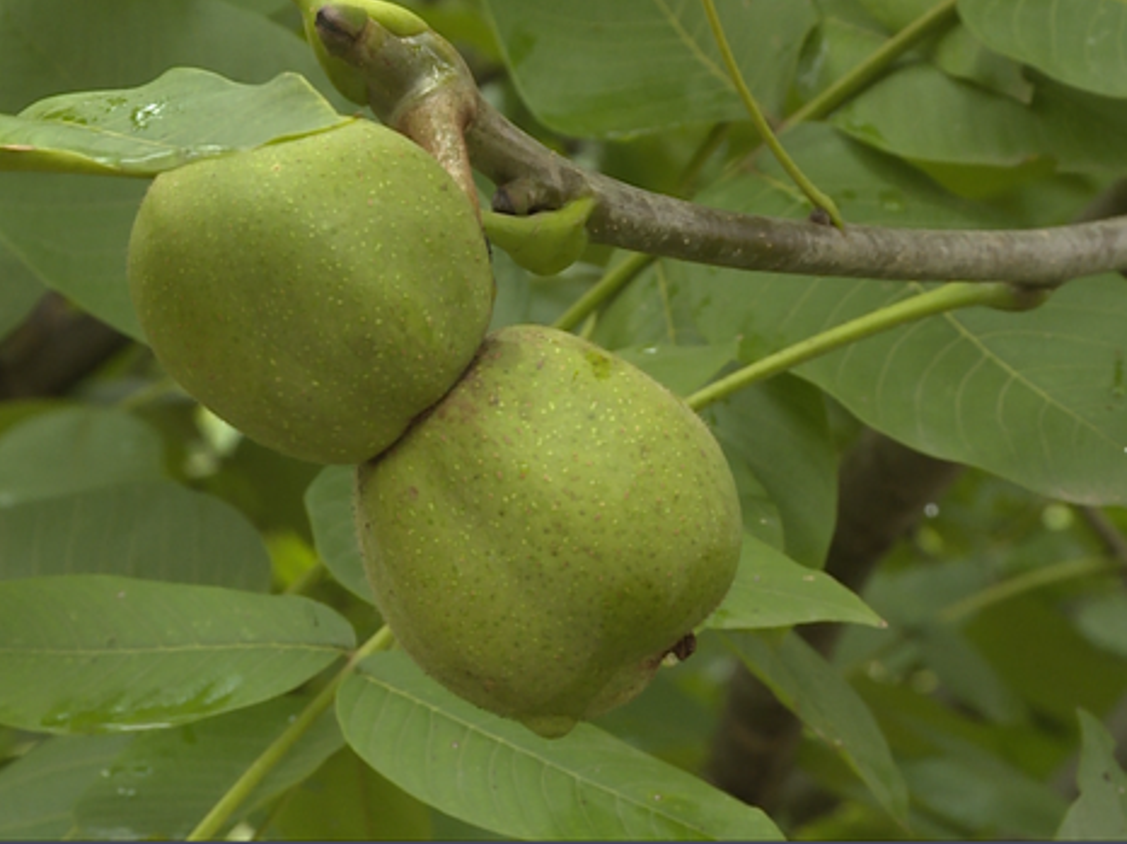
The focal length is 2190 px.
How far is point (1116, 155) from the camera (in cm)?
35.1
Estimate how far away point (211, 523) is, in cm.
40.0
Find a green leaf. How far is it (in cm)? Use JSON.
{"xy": [102, 649], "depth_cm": 33.1}
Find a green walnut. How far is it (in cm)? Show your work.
Pixel: (550, 530)
Edges: (482, 704), (613, 356)
Span in the image = sqrt((613 - 482)^2 + (704 - 356)^2) = 372 px
Physical span: about 4.3 cm
Depth = focal length * physical span / span in the image = 2190 * 4.3 / 372 = 25.3 cm
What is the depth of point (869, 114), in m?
0.362
